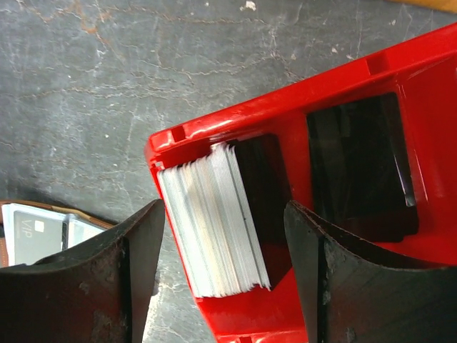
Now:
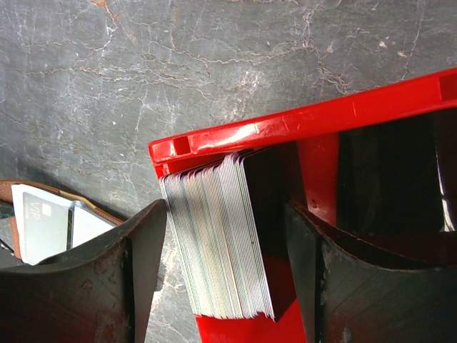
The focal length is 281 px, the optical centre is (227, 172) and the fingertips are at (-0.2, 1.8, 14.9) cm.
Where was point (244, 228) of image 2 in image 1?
[238, 209]
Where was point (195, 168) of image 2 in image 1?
[189, 160]
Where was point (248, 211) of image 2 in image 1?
[240, 193]
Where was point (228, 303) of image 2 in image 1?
[227, 280]
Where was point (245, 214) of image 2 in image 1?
[237, 196]
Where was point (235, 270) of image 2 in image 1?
[231, 249]
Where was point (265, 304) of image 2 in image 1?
[260, 275]
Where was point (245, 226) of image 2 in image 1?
[239, 207]
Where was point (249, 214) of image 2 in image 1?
[239, 194]
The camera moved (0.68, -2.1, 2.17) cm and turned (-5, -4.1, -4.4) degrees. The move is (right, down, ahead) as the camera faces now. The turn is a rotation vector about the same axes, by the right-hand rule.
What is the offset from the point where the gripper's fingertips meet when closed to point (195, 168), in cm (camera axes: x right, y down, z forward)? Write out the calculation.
Same point in image 1: (189, 160)
Lens distortion: small
Corrected for the turn = (189, 160) rotated by (5, 4.1, 4.4) degrees = (211, 133)
Parallax in y = 133 − 168 = -35 px
Pixels from centre = 133 − 172 = -39 px
Depth = (focal length × move down − pixels from centre × move ahead) / parallax = (281 × (-2.1) − (-39) × 2.17) / (-35) = (-590.1 − (-84.63)) / (-35) = -505.47 / (-35) = 14.4 cm
Right of the camera = (x − centre x) × depth / focal length = (195 − 227) × 14.4 / 281 = -1.6 cm
Down from the camera = (y − centre y) × depth / focal length = (168 − 172) × 14.4 / 281 = -0.2 cm
From the fingertips = (right, down, depth) − fingertips = (-1.6, -0.2, 14.4) − (-0.2, 1.8, 14.9) = (-1.4, -2.0, -0.5) cm
Is that point where the fingertips would close? maybe
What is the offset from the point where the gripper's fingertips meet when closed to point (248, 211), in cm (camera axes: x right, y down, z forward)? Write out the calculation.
Same point in image 1: (240, 193)
Lens distortion: small
Corrected for the turn = (240, 193) rotated by (5, 4.1, 4.4) degrees = (259, 170)
Parallax in y = 170 − 211 = -41 px
Pixels from centre = 170 − 172 = -2 px
Depth = (focal length × move down − pixels from centre × move ahead) / parallax = (281 × (-2.1) − (-2) × 2.17) / (-41) = (-590.1 − (-4.34)) / (-41) = -585.76 / (-41) = 14.3 cm
Right of the camera = (x − centre x) × depth / focal length = (248 − 227) × 14.3 / 281 = 1.1 cm
Down from the camera = (y − centre y) × depth / focal length = (211 − 172) × 14.3 / 281 = 2.0 cm
From the fingertips = (right, down, depth) − fingertips = (1.1, 2.0, 14.3) − (-0.2, 1.8, 14.9) = (1.3, 0.2, -0.6) cm
Is that point where the fingertips would close? yes
